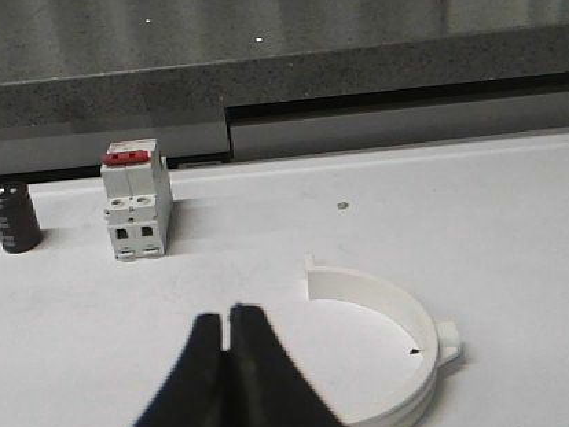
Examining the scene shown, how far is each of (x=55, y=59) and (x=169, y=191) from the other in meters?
0.175

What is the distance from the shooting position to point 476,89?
23.00 inches

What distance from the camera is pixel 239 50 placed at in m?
0.558

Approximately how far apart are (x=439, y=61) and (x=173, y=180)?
23.8 cm

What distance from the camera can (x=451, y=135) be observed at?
1.952 feet

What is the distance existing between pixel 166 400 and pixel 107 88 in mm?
487

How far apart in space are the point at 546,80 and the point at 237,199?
27.8 cm

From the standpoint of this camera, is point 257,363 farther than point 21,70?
No

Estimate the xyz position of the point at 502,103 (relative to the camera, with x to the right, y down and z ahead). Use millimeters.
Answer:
(180, -92, 582)

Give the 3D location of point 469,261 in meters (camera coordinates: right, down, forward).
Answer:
(0.117, 0.030, 0.447)

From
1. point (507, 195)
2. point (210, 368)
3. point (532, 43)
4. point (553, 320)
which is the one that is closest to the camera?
point (210, 368)

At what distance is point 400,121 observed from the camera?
584 millimetres

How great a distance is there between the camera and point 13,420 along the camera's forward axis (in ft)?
1.160

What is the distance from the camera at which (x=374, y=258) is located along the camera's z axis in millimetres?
457

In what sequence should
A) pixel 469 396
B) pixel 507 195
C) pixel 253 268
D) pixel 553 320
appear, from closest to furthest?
pixel 469 396
pixel 553 320
pixel 253 268
pixel 507 195

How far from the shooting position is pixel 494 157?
567 mm

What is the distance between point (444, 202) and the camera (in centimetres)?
51.2

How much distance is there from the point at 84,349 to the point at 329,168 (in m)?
0.263

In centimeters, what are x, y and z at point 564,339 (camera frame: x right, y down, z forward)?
(14.7, 6.6, 38.2)

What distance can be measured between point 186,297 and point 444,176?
0.233 metres

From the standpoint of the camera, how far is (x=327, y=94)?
0.555 metres

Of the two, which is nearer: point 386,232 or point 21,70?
point 386,232

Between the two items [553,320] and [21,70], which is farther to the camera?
[21,70]
